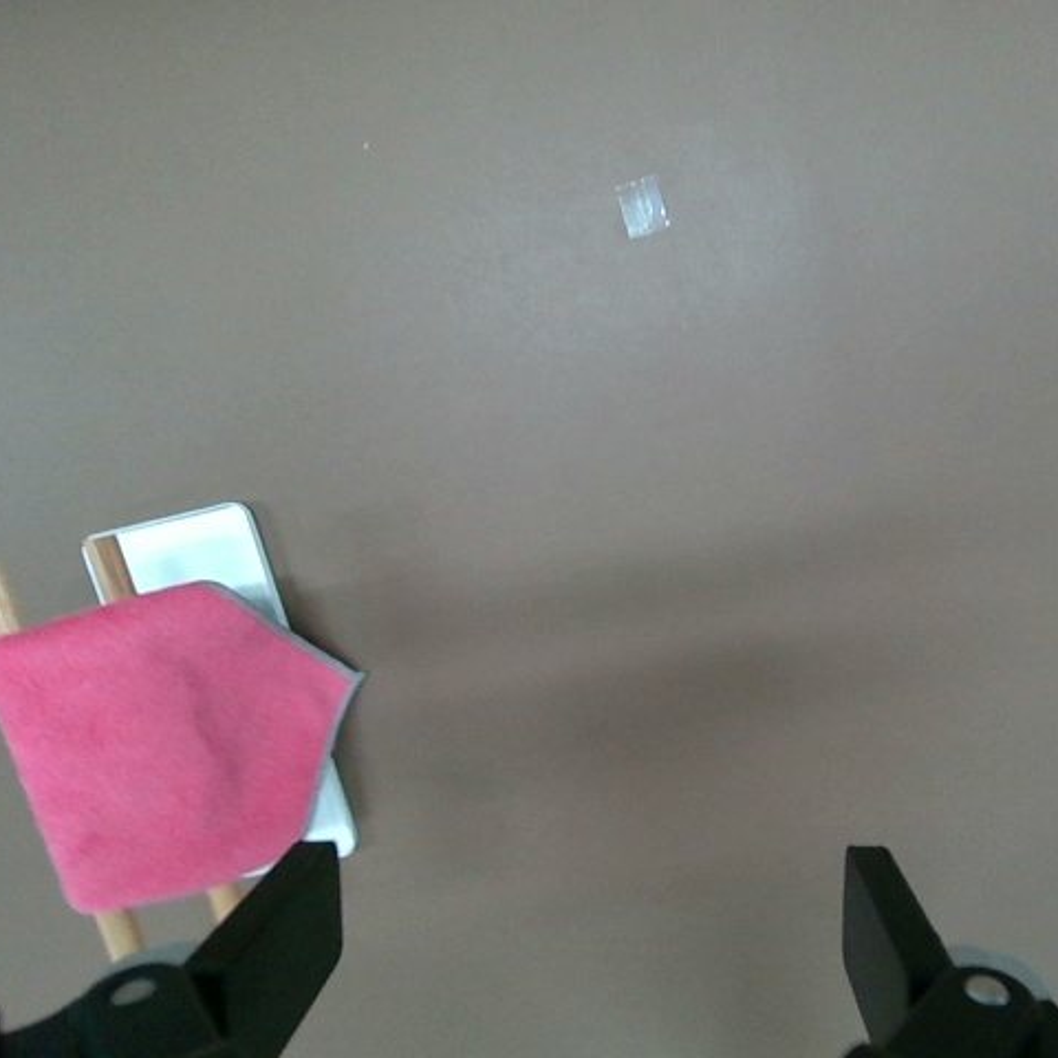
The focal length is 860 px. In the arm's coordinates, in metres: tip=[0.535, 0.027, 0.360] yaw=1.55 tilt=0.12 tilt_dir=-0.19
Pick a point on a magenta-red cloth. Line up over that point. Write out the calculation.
Magenta-red cloth: pixel (166, 717)
Spot straight below the gripper: (645, 518)
Offset right in the image ≈ -0.244 m
Offset up in the image ≈ -0.079 m
Image right, in the arm's axes = (cos(yaw), sin(yaw)) = (cos(1.55), sin(1.55)) = (0.021, 1.000)
Image up, in the arm's axes = (-sin(yaw), cos(yaw)) = (-1.000, 0.021)
Move = offset right · image right + offset up · image up = -0.244 · (0.021, 1.000) + (-0.079) · (-1.000, 0.021) = (0.074, -0.246) m
Target = tip + move = (0.535, 0.027) + (0.074, -0.246) = (0.609, -0.219) m
Length of the move = √(0.074² + (-0.246)²) = 0.257 m
Lined up to begin with (within 0.02 m)? 0.257 ≥ 0.02, so no
